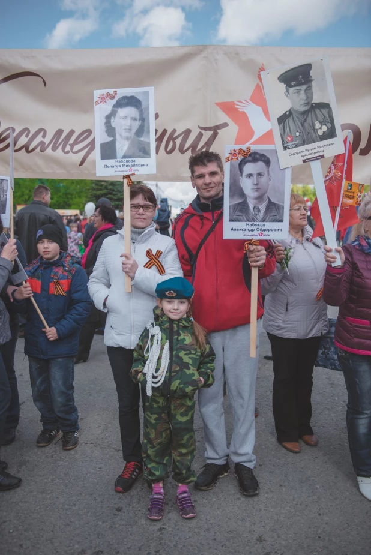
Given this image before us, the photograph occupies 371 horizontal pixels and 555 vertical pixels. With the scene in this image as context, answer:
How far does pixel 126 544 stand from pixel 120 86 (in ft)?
10.8

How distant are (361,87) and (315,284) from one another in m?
1.62

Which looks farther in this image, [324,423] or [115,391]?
[115,391]

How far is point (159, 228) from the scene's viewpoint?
34.0 feet

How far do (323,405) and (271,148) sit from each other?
2986 mm

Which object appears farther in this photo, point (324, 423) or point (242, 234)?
point (324, 423)

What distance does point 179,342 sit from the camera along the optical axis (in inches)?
115

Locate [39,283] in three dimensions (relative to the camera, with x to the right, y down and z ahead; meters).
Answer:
(-1.24, 0.05, 3.80)

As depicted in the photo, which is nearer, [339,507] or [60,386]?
[339,507]

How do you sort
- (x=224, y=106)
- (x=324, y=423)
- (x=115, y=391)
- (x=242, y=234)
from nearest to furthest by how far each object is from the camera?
(x=242, y=234), (x=224, y=106), (x=324, y=423), (x=115, y=391)

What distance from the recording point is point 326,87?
271cm

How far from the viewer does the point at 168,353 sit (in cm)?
289

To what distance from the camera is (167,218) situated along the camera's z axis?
1060 centimetres

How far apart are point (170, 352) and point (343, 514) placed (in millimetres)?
1551

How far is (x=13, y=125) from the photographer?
3646mm

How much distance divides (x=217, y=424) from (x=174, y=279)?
1.18 metres

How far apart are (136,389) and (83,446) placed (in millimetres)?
1034

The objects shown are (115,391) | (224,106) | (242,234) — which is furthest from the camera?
(115,391)

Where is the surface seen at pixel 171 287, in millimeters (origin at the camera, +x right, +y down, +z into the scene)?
(-89, 64, 2812)

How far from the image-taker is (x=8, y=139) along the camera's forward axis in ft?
12.0

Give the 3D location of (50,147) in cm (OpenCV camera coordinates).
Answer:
(-110, -105, 361)

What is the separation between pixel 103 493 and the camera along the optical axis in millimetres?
3191

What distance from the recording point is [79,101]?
3631mm
